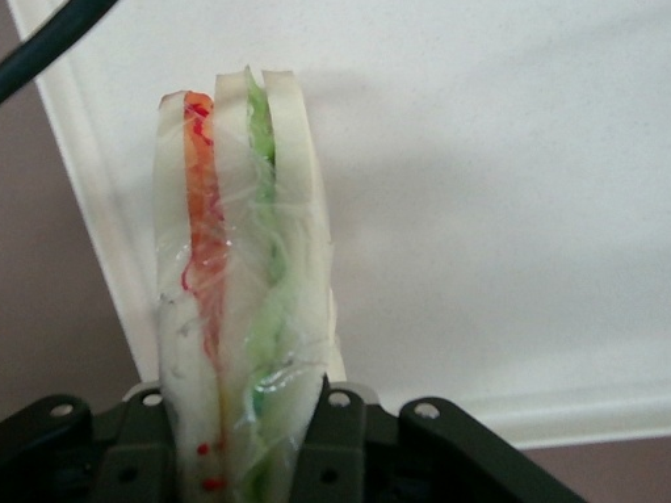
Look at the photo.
How much should the hand move in the plane perpendicular to the gripper's axis to point right at the tray seen at (510, 70) (centimeters)?
right by 9.1 centimetres / up by 9.3 centimetres

Depth estimate for the sandwich seen at (239, 267), please. Use centimeters.
11.4 centimetres

How far must you still advance to be level with the tray seen at (510, 70) (centimeters)?
4.3 centimetres

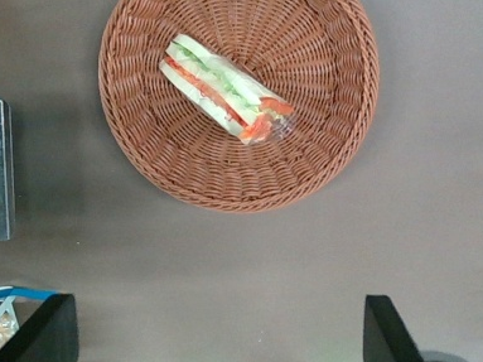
How much should the hand move in the plane perpendicular to the gripper's axis to point right at the sandwich seen at (222, 87) (centimeters)?
left by 2.3 centimetres / up by 5.7 centimetres

Depth estimate for the sandwich seen at (222, 87), please. Use centimeters.
47.0 centimetres

